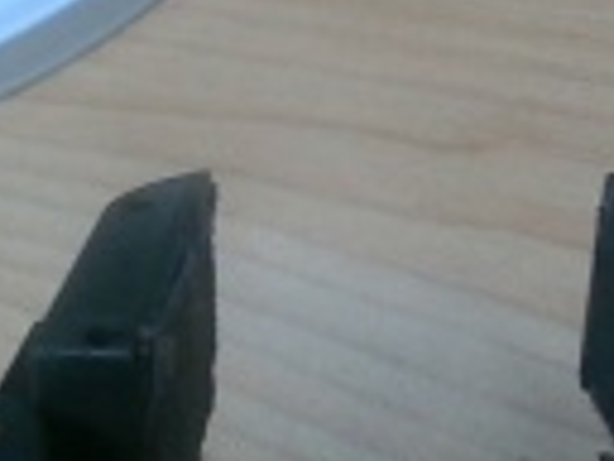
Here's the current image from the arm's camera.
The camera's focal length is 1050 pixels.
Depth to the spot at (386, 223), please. 176 millimeters
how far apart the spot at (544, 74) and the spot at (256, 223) 59 millimeters
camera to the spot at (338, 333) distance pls 165 millimeters
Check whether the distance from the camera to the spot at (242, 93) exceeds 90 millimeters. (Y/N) Y
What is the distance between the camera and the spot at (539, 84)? 187 millimeters
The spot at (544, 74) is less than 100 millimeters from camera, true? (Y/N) N
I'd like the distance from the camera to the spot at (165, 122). 201 millimeters
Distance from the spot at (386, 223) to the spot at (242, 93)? 44 millimeters
